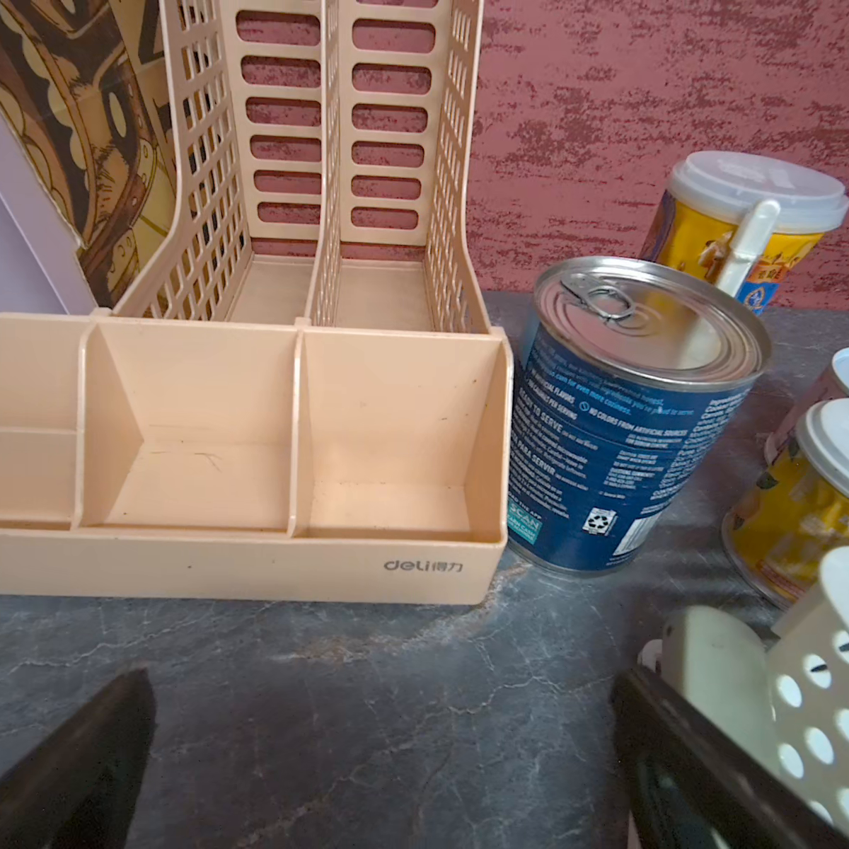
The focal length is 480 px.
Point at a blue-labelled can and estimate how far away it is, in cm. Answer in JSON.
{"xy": [644, 351], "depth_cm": 17.0}
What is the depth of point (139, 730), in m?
0.090
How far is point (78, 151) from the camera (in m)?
0.212
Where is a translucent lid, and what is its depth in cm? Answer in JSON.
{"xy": [719, 181], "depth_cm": 19.3}
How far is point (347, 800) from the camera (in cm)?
16.3
